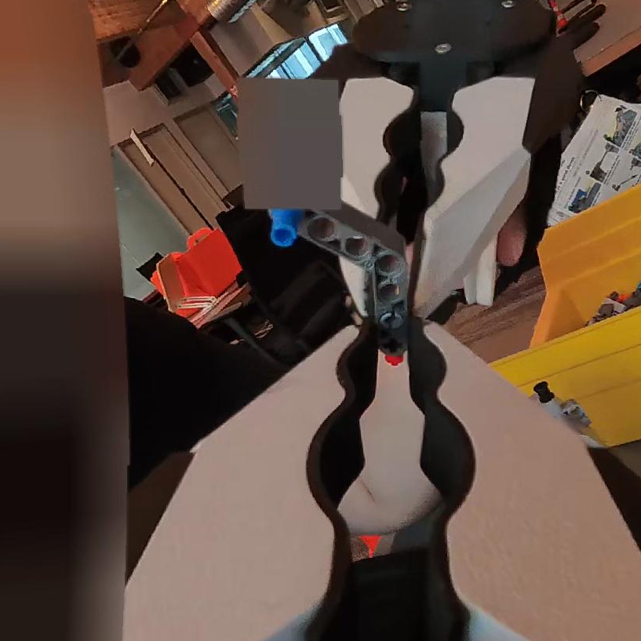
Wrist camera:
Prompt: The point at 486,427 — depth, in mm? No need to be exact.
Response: Depth: 96 millimeters.

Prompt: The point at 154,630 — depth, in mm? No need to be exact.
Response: Depth: 69 millimeters.

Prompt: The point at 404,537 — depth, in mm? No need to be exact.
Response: Depth: 480 millimeters.

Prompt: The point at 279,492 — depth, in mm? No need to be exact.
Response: Depth: 87 millimeters.

